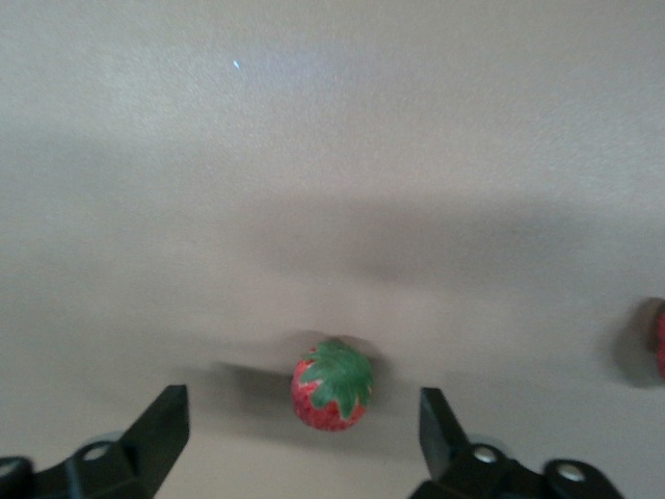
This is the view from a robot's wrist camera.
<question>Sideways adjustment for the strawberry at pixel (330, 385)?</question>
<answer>It's 0.9 cm to the right.</answer>
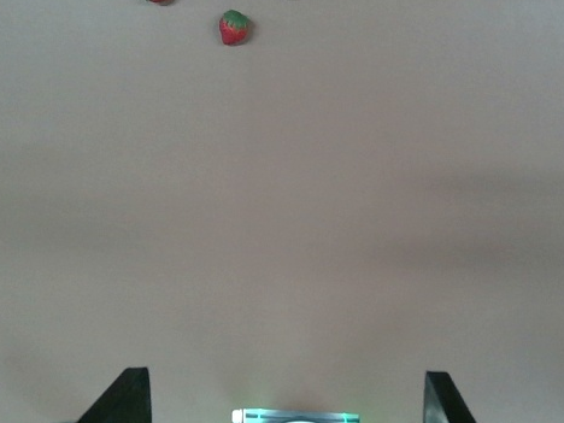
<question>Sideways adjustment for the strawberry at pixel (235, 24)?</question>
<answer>It's 8.2 cm to the left.</answer>
